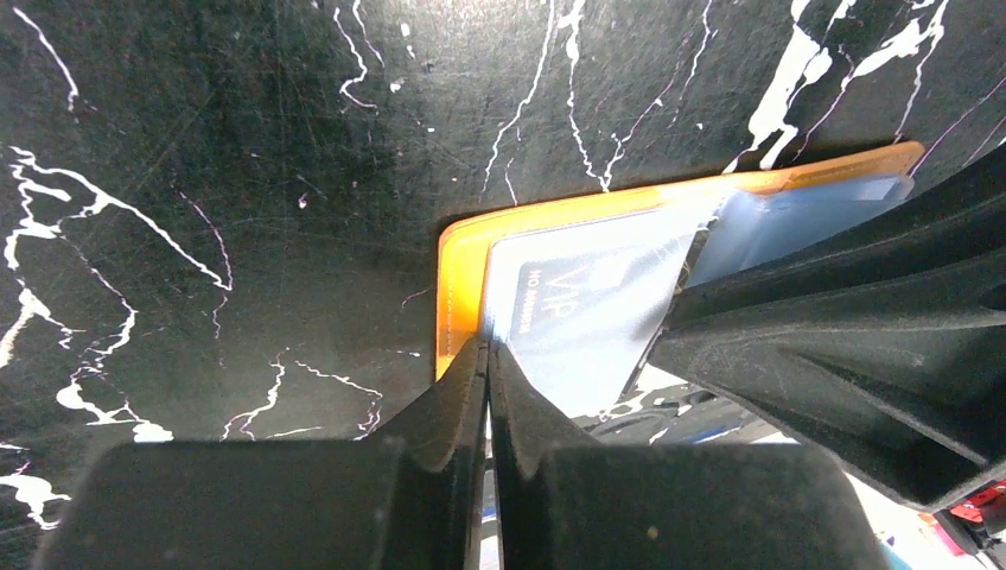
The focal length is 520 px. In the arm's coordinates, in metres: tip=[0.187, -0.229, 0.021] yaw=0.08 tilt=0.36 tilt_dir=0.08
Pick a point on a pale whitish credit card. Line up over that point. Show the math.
Pale whitish credit card: at (581, 278)
Going straight down, the gripper lands at: (476, 331)
Gap right in the picture: about 0.028 m
Gap up in the picture: about 0.022 m
Picture right, in the arm's axes = (cos(yaw), sin(yaw)) = (cos(0.08), sin(0.08)) = (0.997, 0.080)
Picture up, in the arm's axes = (-sin(yaw), cos(yaw)) = (-0.080, 0.997)
Move = gap right * picture right + gap up * picture up = 0.028 * (0.997, 0.080) + 0.022 * (-0.080, 0.997) = (0.026, 0.024) m
Goal = tip + move = (0.187, -0.229) + (0.026, 0.024) = (0.213, -0.205) m
Length of the move = sqrt(0.026^2 + 0.024^2) = 0.035 m
Lined up before the move (within 0.02 m)? 0.035 >= 0.02, so no
